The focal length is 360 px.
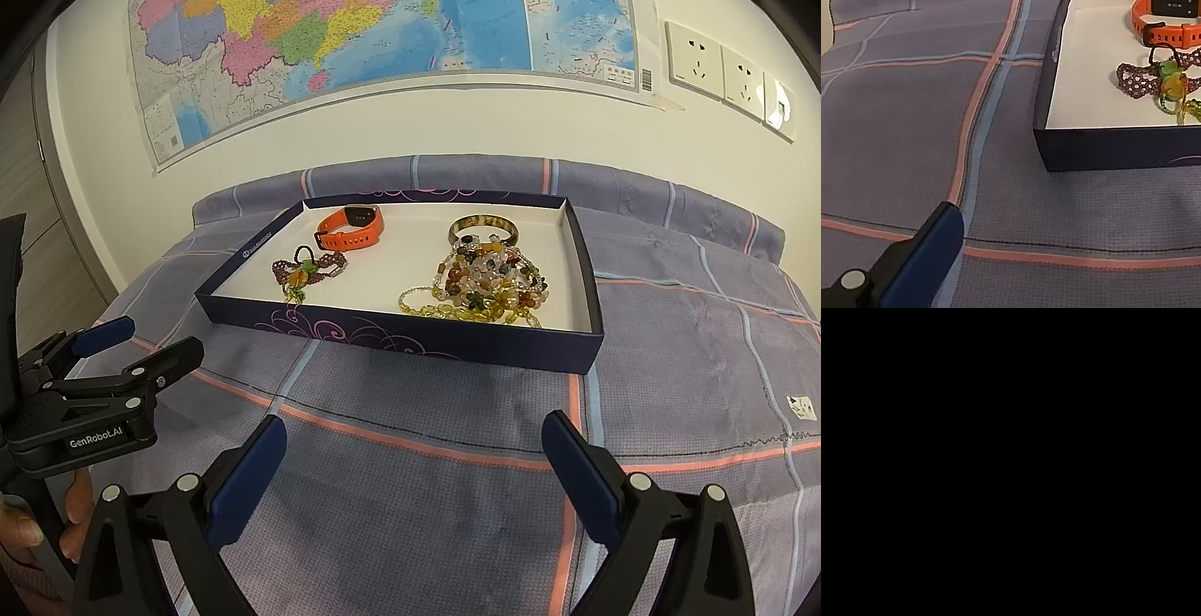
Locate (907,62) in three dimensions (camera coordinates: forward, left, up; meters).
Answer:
(0.293, 0.092, 0.075)

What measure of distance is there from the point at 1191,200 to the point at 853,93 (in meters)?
0.27

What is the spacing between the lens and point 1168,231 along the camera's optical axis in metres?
0.15

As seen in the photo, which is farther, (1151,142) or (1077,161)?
(1077,161)

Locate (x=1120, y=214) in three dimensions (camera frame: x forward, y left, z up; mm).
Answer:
(161, -50, -29)

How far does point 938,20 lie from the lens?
0.34 meters

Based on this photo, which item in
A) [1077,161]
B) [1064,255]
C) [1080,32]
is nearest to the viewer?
[1064,255]

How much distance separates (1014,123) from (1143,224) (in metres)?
0.10

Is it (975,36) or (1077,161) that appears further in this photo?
(975,36)

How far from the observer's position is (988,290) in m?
0.15

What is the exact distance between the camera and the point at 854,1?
0.43m

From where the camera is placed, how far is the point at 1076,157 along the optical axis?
17.4 centimetres

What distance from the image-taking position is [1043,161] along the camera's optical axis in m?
0.18

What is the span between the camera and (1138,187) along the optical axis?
16.7cm

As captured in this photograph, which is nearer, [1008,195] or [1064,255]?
[1064,255]

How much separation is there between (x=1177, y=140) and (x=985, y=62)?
6.43 inches

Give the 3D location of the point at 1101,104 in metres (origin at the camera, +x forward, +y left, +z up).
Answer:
(0.210, -0.055, 0.030)

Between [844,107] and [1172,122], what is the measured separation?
0.816 feet

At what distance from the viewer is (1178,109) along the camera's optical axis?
18.9cm

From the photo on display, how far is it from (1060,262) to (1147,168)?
6.6 centimetres

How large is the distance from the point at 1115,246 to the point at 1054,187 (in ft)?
0.15

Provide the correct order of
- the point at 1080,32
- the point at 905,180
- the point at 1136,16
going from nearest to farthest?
the point at 905,180 < the point at 1136,16 < the point at 1080,32

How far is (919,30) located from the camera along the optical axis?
0.33m
